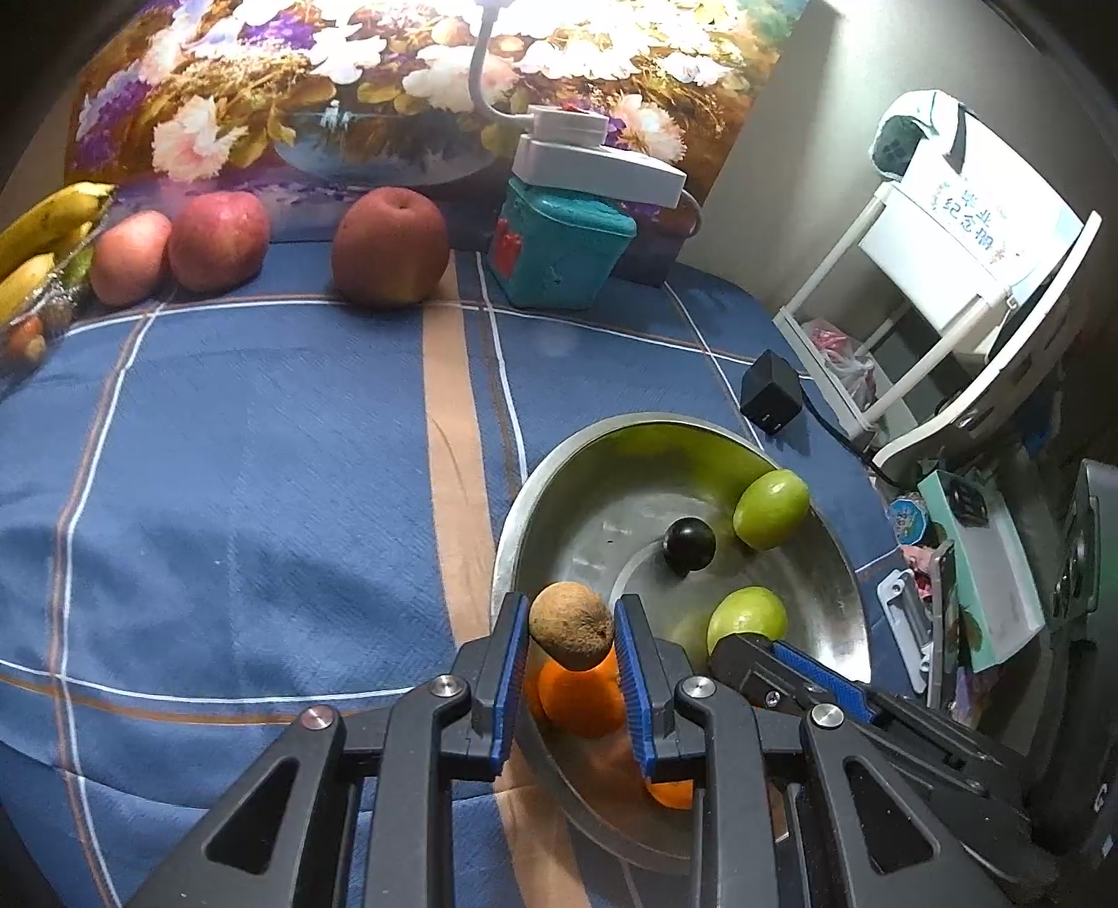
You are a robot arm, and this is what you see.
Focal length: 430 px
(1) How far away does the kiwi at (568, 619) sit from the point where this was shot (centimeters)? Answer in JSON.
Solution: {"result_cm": 11.3}
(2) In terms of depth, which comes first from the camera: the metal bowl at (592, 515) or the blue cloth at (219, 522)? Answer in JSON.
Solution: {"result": "blue cloth"}
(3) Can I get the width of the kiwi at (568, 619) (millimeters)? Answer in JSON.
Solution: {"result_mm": 26}
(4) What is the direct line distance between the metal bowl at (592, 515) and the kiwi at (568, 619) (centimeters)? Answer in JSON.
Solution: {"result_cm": 10.5}
